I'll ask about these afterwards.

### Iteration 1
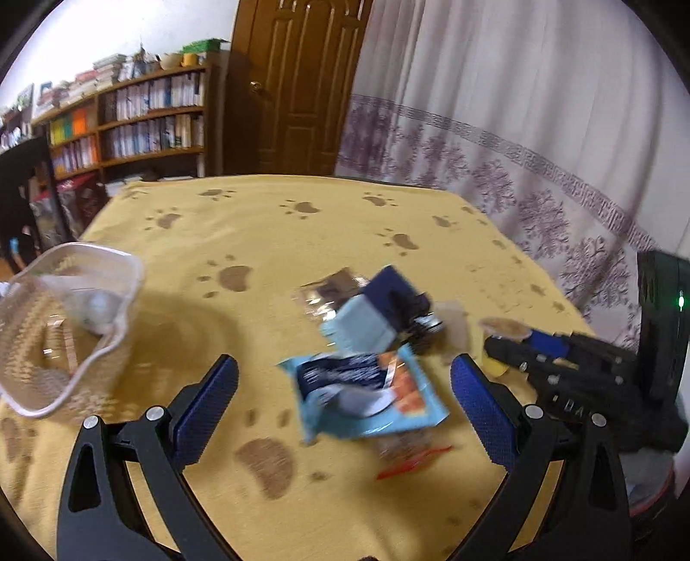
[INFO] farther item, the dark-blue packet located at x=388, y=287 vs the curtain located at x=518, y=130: the curtain
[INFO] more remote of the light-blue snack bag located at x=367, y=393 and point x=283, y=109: point x=283, y=109
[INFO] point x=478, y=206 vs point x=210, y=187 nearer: point x=210, y=187
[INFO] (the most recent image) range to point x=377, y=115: 120 cm
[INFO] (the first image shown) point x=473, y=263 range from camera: 38 cm

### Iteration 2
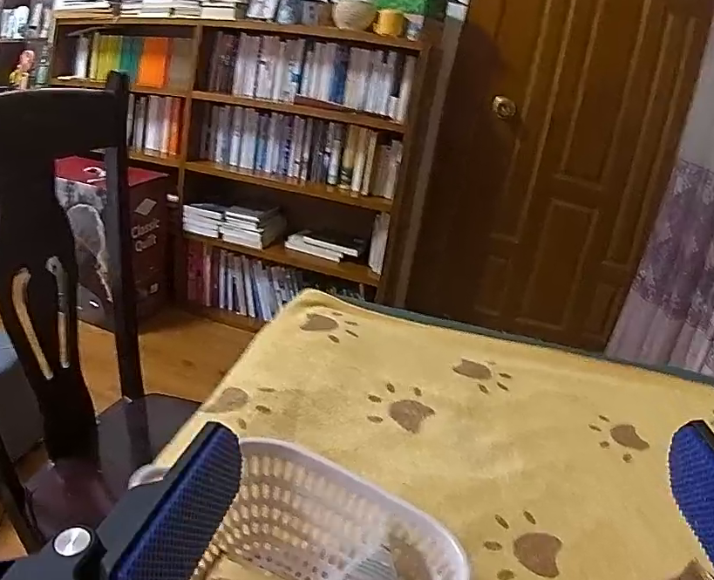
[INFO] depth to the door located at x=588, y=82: 157 cm
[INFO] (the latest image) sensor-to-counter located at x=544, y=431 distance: 47 cm
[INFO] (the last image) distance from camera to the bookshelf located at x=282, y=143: 180 cm
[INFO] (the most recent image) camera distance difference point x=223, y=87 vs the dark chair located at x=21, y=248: 117 cm
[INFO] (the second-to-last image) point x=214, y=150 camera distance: 140 cm
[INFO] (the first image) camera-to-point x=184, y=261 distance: 27 cm
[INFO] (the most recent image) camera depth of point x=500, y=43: 161 cm
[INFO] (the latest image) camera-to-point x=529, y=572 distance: 32 cm
